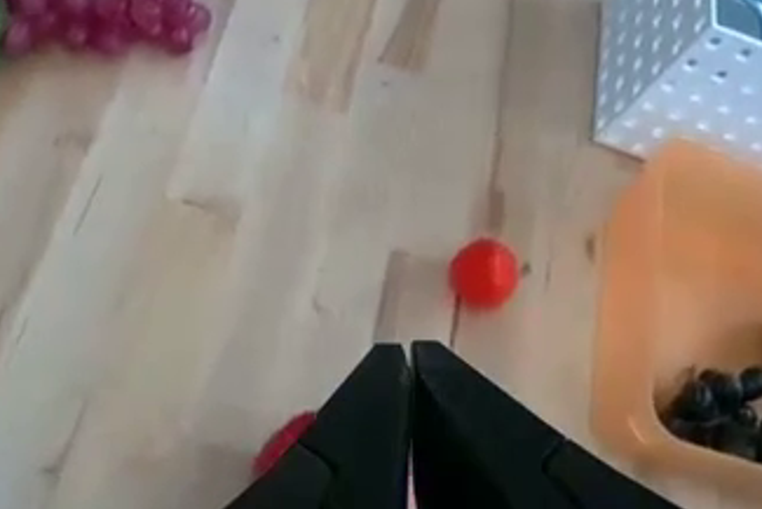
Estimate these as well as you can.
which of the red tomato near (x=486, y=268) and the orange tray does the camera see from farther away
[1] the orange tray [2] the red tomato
[1]
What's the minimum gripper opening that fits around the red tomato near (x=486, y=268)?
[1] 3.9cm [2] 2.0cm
[1]
